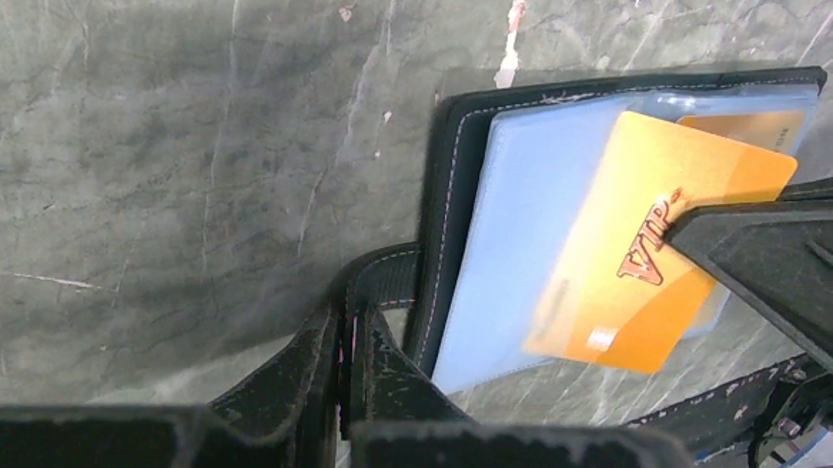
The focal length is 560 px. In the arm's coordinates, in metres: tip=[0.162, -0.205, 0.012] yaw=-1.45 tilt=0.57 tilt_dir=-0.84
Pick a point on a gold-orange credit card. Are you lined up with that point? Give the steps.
Gold-orange credit card: pixel (622, 296)
Going straight down, the gripper lands at: (365, 298)
Error right in the image ≈ 0.085 m
Error up in the image ≈ -0.016 m
Image right, in the arm's axes = (cos(yaw), sin(yaw)) = (cos(-1.45), sin(-1.45)) = (0.121, -0.993)
Image up, in the arm's axes = (-sin(yaw), cos(yaw)) = (0.993, 0.121)
Move = error right × image right + error up × image up = 0.085 × (0.121, -0.993) + (-0.016) × (0.993, 0.121) = (-0.006, -0.086) m
Goal = tip + move = (0.162, -0.205) + (-0.006, -0.086) = (0.156, -0.291) m
Distance to move = √((-0.006)² + (-0.086)²) = 0.086 m
Lined up (within 0.02 m)? 0.086 ≥ 0.02, so no
